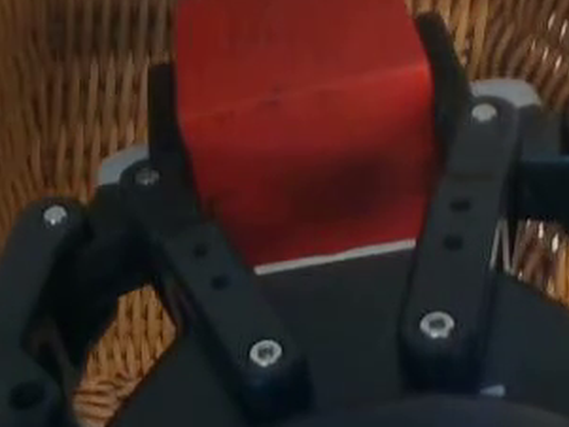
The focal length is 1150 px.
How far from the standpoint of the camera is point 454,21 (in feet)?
1.134

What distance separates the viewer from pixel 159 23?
1.112ft

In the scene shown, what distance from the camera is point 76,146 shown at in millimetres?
363

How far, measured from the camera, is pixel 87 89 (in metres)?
0.353

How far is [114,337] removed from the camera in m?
0.421

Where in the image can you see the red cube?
(305,101)

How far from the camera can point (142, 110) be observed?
356mm

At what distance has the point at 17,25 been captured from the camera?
1.054ft

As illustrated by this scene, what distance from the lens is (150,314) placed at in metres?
0.411
